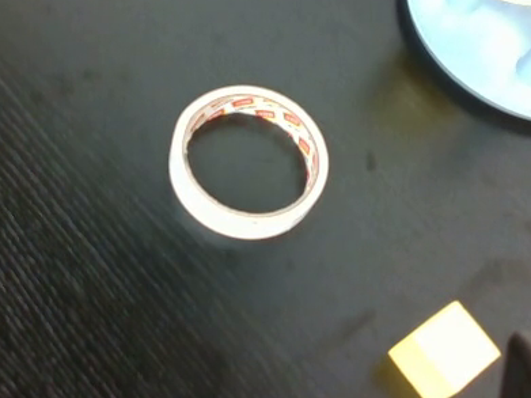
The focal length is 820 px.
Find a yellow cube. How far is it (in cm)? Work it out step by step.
Location: (442, 351)
Edges: (410, 381), (479, 326)
Span in the image = √((479 − 410)² + (381 − 326)²) = 88 px
True span ≈ 4.7 cm
Distance = focal length × true span ÷ span in the image = 820 × 4.7 ÷ 88 = 43.8 cm
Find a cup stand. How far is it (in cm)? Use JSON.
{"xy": [511, 87], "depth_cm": 56.6}
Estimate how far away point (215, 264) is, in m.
0.455
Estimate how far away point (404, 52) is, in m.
0.561
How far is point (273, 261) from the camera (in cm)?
46.3
